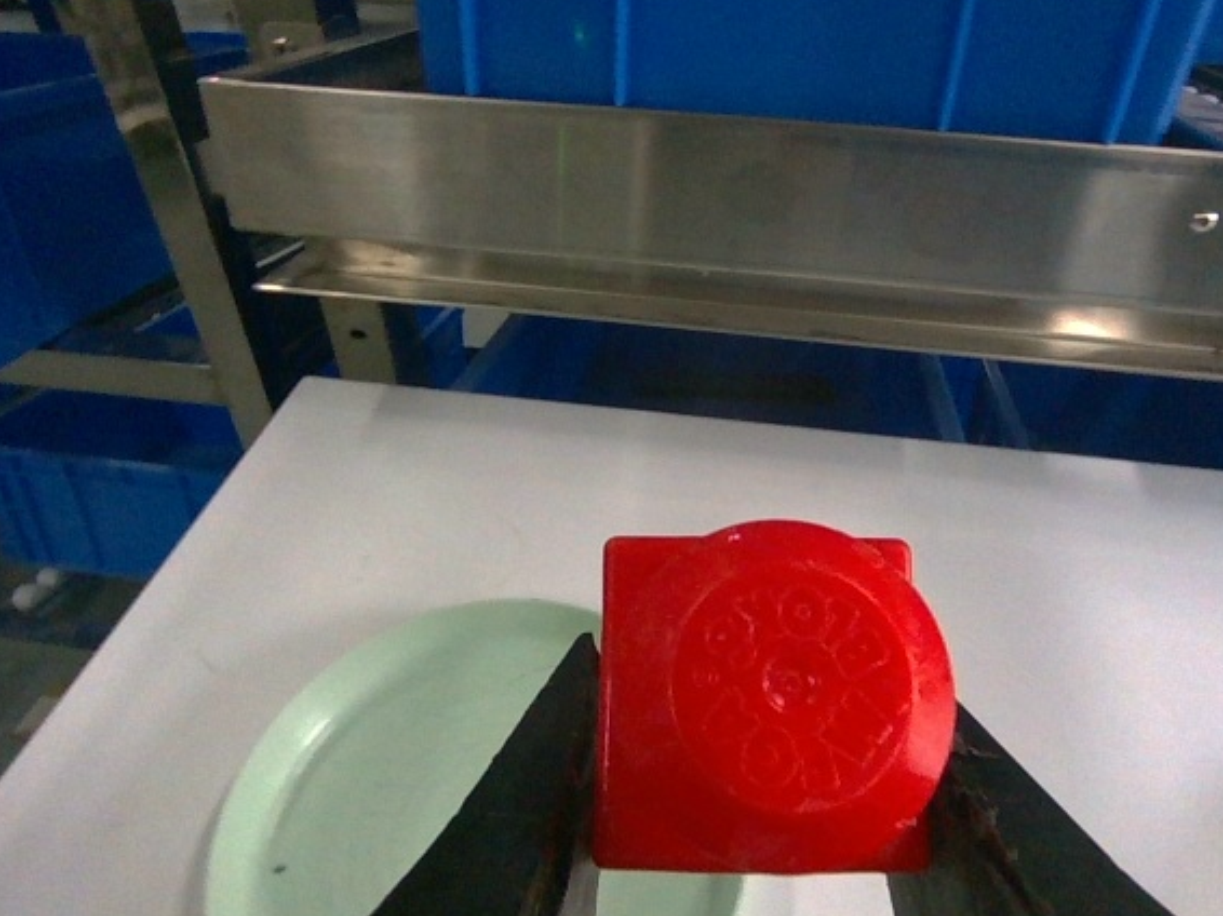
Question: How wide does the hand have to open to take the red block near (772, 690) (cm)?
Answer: 3.1 cm

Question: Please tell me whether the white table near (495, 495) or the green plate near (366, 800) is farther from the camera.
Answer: the white table

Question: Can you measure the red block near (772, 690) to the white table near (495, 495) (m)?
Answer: 0.383 m

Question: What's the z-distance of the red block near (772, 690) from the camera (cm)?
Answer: 7.4 cm

